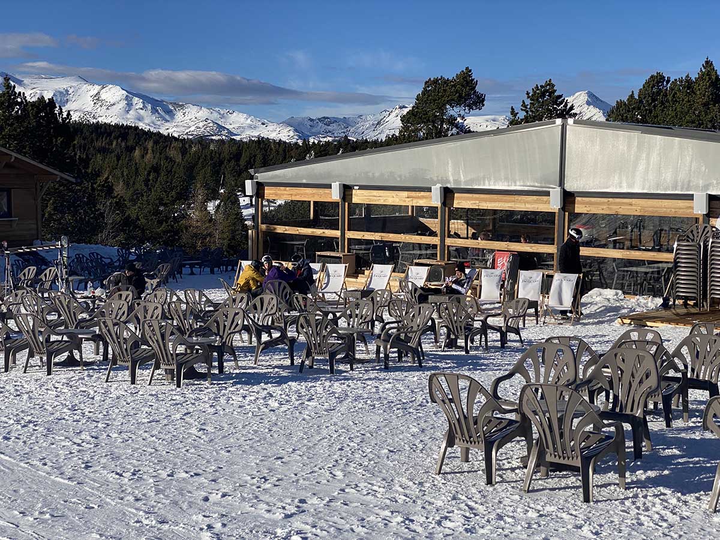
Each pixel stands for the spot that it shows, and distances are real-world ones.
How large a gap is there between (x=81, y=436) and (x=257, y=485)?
197 cm

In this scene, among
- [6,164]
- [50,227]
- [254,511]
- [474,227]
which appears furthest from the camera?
[50,227]

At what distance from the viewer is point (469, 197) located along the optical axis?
1652cm

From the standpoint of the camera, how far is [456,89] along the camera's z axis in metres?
41.0

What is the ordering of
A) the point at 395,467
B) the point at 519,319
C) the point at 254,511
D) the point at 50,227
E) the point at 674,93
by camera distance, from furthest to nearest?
the point at 674,93, the point at 50,227, the point at 519,319, the point at 395,467, the point at 254,511

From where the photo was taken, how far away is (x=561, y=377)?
23.6 feet

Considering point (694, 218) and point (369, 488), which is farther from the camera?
point (694, 218)

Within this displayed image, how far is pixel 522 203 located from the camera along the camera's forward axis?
15.7 m

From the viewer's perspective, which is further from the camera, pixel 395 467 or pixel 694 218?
pixel 694 218

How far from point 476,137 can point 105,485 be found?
12.1 meters

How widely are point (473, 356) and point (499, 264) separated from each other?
531cm

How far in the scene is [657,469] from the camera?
5.92 metres

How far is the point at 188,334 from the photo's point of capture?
9.81 meters

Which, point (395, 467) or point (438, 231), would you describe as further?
point (438, 231)

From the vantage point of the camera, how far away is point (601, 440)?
222 inches

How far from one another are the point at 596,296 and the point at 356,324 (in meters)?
5.57

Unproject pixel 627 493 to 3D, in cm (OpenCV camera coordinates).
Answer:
(169, 141, 542)

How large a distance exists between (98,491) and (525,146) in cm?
1193

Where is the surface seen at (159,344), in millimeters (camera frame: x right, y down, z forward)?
(-2040, 753, 8719)

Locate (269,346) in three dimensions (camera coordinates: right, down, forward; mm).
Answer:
(-1066, 897, 10055)

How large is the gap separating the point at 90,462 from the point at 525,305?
7.10 m

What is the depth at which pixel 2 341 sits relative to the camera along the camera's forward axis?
1002 centimetres

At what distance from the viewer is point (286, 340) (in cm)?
1004
